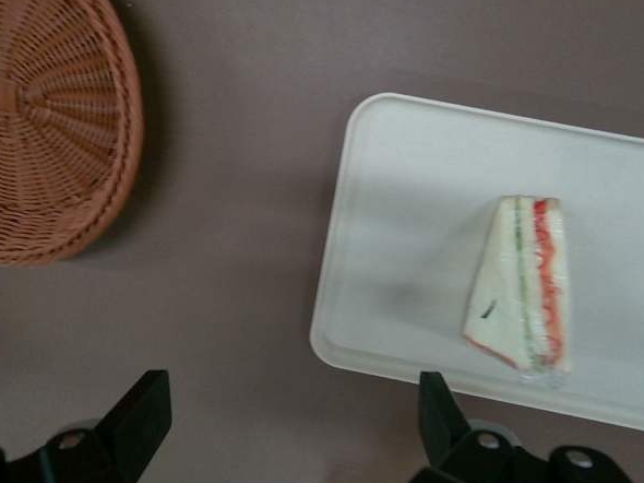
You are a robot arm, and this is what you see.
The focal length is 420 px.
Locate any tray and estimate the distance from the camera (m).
414,191, 0.374 m
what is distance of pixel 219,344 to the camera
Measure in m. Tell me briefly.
Pixel 219,344 appears at a camera distance of 0.449 m.
